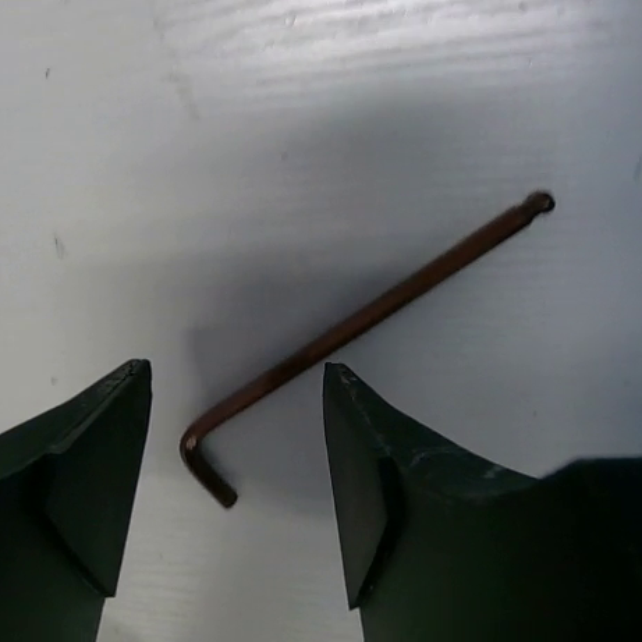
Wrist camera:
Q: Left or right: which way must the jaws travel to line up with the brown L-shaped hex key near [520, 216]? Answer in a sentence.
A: Measured against the claw, the brown L-shaped hex key near [520, 216] lies right.
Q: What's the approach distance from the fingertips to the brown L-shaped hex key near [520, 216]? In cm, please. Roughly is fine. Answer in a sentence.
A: The along-axis distance from the fingertips to the brown L-shaped hex key near [520, 216] works out to 3 centimeters.
